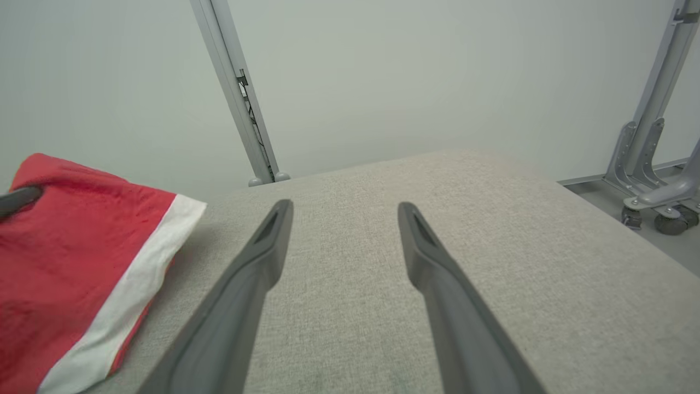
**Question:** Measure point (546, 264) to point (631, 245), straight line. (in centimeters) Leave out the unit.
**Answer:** 8.6

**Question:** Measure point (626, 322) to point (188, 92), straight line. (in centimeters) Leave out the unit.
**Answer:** 74.4

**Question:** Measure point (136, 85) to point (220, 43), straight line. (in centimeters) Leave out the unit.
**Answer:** 20.8

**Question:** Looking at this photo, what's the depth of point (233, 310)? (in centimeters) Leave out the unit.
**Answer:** 6.2

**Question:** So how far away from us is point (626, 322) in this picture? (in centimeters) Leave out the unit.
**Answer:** 16.4

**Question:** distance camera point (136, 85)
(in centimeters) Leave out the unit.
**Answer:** 56.3

